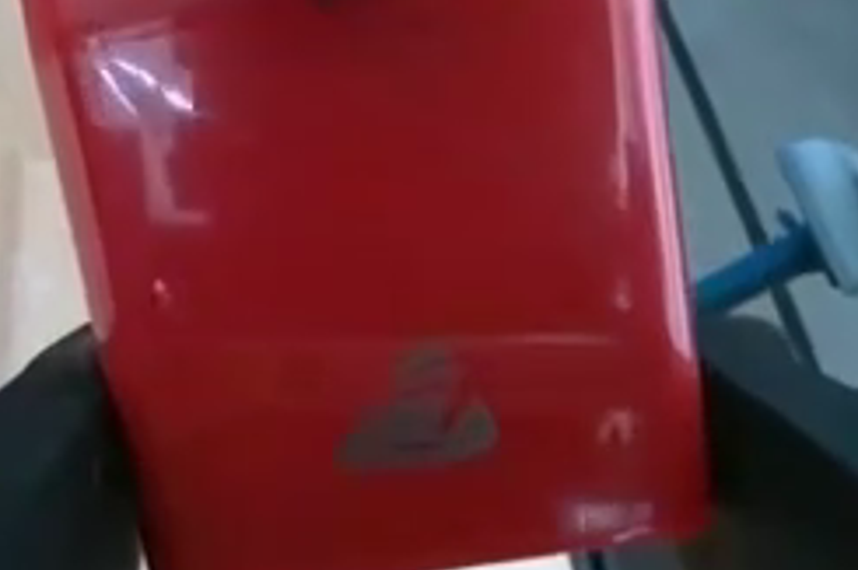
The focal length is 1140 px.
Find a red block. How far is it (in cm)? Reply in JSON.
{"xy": [365, 173], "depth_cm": 8.2}
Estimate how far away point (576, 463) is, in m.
0.085
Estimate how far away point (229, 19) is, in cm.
8.1
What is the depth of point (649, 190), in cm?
8.3
